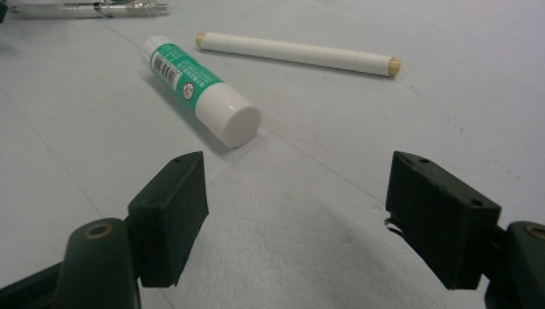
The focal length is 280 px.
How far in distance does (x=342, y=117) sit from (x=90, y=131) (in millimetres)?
151

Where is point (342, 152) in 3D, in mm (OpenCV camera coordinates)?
(38, -1, 151)

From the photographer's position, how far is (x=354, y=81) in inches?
7.32

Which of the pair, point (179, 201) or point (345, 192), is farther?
point (345, 192)

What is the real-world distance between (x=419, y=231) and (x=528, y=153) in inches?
4.50

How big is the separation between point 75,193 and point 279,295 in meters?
0.113

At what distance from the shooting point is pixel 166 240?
66 mm

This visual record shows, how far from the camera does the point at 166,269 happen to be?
0.068m

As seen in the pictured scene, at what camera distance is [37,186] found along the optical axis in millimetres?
144

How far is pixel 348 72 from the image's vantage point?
192 mm

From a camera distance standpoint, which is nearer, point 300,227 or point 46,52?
point 300,227

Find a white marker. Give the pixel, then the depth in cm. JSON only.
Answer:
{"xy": [296, 53], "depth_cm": 19.4}

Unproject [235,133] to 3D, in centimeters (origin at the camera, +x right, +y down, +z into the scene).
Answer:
(-1.9, -1.1, 14.5)

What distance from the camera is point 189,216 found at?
0.082m

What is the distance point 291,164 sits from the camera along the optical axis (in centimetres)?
14.7

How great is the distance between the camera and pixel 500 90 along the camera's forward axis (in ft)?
0.579

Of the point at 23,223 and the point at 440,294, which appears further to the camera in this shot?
the point at 23,223

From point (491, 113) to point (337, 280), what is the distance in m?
0.138
